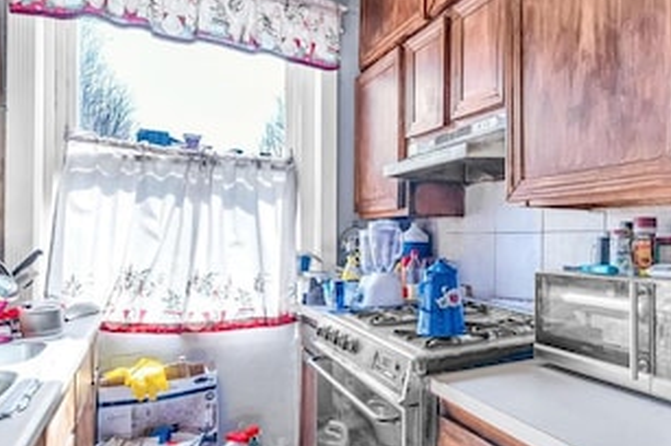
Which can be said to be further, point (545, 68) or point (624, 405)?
point (545, 68)

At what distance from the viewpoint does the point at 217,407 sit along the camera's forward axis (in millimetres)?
2366

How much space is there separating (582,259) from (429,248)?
100cm

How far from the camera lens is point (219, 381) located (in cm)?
246

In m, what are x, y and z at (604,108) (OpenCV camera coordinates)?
(0.61, -0.26, 1.02)

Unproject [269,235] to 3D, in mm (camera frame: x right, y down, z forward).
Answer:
(-260, 61, 2535)

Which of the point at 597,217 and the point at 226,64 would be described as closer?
the point at 597,217

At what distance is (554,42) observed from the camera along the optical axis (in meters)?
1.16

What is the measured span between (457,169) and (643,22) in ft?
3.41

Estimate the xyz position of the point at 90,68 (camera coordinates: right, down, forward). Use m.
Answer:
(-0.95, -0.64, 2.45)

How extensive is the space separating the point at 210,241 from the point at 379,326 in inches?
44.1

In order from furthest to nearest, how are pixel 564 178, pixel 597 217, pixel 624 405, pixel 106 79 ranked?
pixel 106 79 > pixel 597 217 > pixel 564 178 > pixel 624 405

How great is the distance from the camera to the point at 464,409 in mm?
1064

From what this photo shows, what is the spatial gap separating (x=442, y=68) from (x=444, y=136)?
0.27 metres

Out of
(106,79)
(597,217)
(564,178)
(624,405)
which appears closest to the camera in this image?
(624,405)

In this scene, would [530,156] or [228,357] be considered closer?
[530,156]

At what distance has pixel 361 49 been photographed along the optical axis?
2.53 metres

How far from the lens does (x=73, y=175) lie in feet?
7.74

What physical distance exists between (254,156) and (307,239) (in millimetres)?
462

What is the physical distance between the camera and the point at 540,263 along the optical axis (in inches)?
66.2

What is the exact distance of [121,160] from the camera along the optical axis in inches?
94.9

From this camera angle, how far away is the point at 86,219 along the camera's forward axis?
2.38m

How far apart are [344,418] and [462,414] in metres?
0.67
